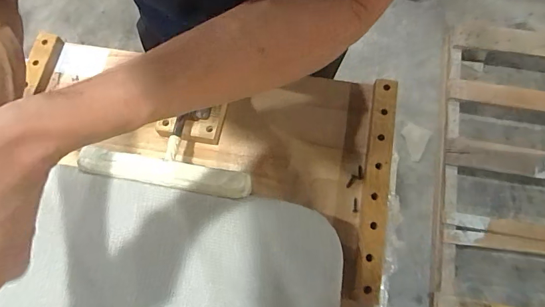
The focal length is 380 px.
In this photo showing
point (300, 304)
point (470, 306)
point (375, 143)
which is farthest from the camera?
point (470, 306)

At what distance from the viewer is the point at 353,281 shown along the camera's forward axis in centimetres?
45.9

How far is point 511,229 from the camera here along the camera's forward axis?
117.8 centimetres

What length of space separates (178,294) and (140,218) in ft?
0.313

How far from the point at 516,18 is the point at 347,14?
1539 mm

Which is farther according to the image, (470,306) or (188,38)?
(470,306)

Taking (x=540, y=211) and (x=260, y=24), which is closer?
(x=260, y=24)

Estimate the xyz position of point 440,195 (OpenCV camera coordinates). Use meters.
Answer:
(0.521, 0.129, 1.185)

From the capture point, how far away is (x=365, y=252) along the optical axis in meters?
0.471

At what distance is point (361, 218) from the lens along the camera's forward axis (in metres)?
0.492

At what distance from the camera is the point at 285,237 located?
43.2cm

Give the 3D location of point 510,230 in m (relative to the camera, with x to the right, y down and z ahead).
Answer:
(0.732, 0.236, 1.176)

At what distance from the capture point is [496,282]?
115.0cm

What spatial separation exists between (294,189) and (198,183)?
0.443ft

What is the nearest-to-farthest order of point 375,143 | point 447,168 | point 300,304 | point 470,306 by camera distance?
1. point 300,304
2. point 375,143
3. point 470,306
4. point 447,168

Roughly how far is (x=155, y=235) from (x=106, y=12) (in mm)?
1376

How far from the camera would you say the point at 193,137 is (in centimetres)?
51.8

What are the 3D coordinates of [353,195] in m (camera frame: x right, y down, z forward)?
(0.108, 0.055, 0.506)

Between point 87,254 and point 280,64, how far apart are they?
32.2 cm

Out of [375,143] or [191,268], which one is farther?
[375,143]

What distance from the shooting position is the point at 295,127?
54.0cm

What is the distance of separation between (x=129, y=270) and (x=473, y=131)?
1.266 metres

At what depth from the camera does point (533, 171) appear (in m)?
1.121
